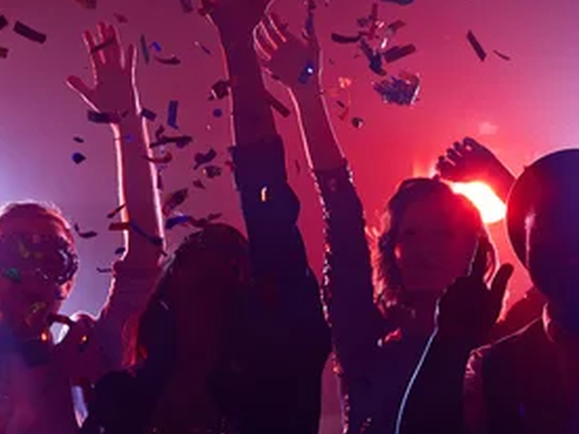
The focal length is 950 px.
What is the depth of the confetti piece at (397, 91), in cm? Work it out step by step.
Opposite edges: (373, 89), (420, 89)
Physical span: about 21.0 cm
Apparent span = 420 - 373 = 47 px
Depth = focal length * physical span / apparent span = 950 * 21.0 / 47 = 424.5 cm
